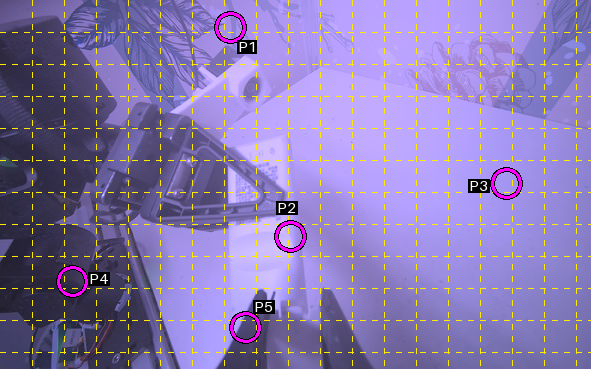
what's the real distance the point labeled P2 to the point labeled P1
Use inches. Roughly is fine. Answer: 24 inches
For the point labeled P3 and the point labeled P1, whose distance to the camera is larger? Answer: the point labeled P1
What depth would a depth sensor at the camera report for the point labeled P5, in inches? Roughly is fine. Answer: 3 inches
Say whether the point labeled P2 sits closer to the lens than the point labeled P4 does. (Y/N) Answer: Y
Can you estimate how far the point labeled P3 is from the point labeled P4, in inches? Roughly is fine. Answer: 24 inches
